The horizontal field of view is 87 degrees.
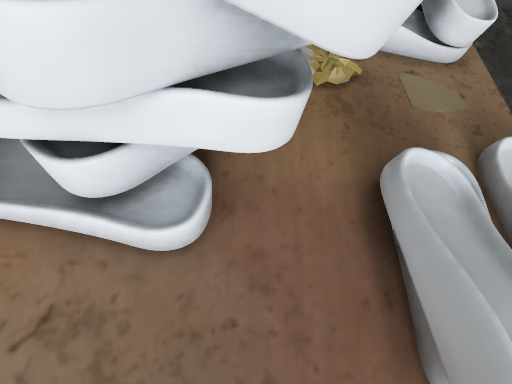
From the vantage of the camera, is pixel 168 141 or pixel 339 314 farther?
pixel 339 314

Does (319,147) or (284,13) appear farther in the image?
(319,147)

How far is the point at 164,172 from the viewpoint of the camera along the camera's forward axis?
0.230 m

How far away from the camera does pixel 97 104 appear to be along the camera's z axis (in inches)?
4.89

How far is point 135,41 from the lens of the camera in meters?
0.114

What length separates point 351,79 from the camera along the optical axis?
0.381 m

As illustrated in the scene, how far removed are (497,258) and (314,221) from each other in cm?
15.1

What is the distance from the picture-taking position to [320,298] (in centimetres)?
23.5

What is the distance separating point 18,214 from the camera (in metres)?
0.205

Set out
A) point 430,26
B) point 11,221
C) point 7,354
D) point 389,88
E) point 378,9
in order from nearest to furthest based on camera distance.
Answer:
point 378,9 → point 7,354 → point 11,221 → point 389,88 → point 430,26

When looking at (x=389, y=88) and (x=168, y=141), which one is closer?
(x=168, y=141)

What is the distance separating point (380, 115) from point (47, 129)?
0.355 metres

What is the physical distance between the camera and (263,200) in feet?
0.885

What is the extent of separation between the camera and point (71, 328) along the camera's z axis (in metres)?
0.196

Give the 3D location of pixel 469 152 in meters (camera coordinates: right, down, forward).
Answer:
(0.279, -0.052, 0.353)

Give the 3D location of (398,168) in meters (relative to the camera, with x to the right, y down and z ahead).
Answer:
(0.126, -0.021, 0.238)

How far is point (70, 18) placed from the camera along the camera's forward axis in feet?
0.312

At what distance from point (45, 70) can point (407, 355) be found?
0.303 meters

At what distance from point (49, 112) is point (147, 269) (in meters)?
0.134

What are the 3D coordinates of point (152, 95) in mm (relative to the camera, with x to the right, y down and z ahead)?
(-54, -51, 141)

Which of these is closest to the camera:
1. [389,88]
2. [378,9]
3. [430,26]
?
[378,9]

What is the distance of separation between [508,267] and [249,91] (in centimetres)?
24.4

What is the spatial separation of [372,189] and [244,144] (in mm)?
186
